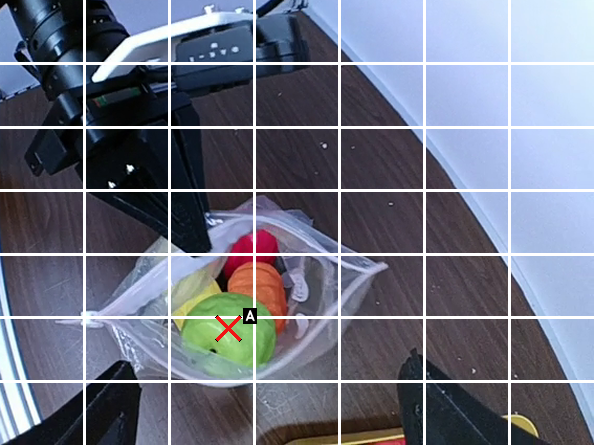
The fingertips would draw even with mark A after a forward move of 13.2 centimeters.
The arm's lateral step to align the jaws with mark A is 2.9 centimeters to the left.
